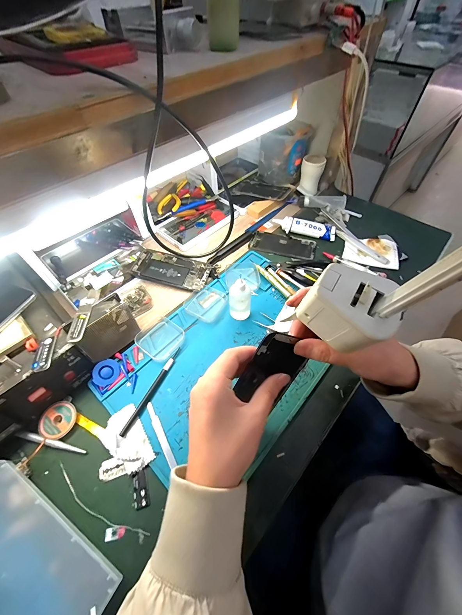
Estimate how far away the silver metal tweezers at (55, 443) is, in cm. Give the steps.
Edges: (17, 432), (86, 453)
Real span across the line of sight ≈ 9.2 cm
Span in pixels = sqrt((86 - 17)^2 + (453 - 432)^2) = 72 px
Focal length ≈ 250 px
Depth = focal length * real span / span in pixels = 250 * 9.2 / 72 = 31.9 cm
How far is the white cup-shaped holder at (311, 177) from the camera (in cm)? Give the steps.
Edges: (316, 154), (306, 195)
Real span across the line of sight ≈ 10.4 cm
Span in pixels = sqrt((316 - 306)^2 + (195 - 154)^2) = 42 px
Depth = focal length * real span / span in pixels = 250 * 10.4 / 42 = 61.9 cm
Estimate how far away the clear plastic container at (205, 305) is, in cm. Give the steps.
Edges: (218, 290), (196, 319)
Real span across the line of sight ≈ 6.3 cm
Span in pixels = sqrt((218 - 196)^2 + (319 - 290)^2) = 36 px
Depth = focal length * real span / span in pixels = 250 * 6.3 / 36 = 43.8 cm
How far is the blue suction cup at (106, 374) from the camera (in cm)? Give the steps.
Edges: (91, 372), (120, 372)
Real span across the line of sight ≈ 4.2 cm
Span in pixels = 120 - 91 = 29 px
Depth = focal length * real span / span in pixels = 250 * 4.2 / 29 = 36.2 cm
